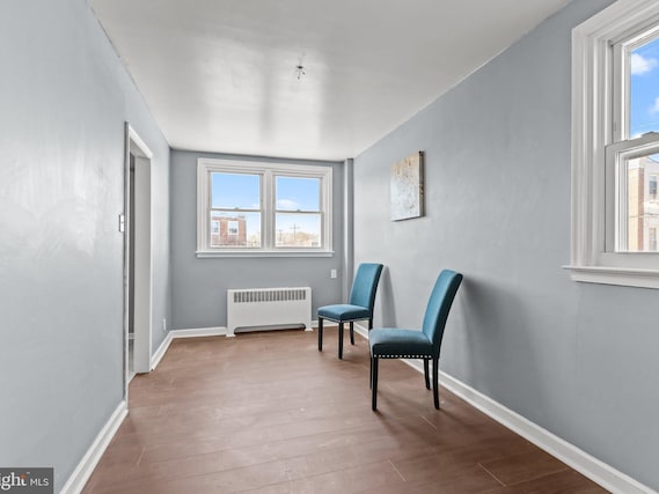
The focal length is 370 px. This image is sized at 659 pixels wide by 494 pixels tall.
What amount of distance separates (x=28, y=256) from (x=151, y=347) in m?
2.34

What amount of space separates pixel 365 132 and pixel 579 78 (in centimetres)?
241

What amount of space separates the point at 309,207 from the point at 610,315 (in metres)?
4.16

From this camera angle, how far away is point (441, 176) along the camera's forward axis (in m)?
3.11

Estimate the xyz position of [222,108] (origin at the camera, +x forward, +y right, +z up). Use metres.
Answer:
(3.39, -0.96, 1.26)

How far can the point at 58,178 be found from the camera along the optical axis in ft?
5.32

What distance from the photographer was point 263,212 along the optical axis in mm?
5225

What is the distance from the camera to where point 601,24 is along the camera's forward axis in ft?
5.69

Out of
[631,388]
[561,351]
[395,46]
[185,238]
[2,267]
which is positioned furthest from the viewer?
[185,238]

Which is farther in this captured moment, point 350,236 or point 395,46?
point 350,236

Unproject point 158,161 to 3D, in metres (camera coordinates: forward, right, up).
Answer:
(3.88, -1.76, 0.88)

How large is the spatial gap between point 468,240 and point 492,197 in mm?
397

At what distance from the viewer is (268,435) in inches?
88.9

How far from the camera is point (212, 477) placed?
1.86 m

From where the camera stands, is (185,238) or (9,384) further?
(185,238)

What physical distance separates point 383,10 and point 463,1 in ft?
1.36

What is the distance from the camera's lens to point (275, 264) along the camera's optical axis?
5.19 meters

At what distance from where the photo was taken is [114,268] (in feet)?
7.89

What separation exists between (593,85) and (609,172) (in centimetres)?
45

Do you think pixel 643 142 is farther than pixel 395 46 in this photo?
No

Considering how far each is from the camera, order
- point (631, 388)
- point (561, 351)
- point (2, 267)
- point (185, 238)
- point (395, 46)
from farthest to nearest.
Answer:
point (185, 238) → point (395, 46) → point (561, 351) → point (631, 388) → point (2, 267)

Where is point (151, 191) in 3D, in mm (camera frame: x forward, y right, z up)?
(3487, -1641, 514)

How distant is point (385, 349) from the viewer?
8.43 ft
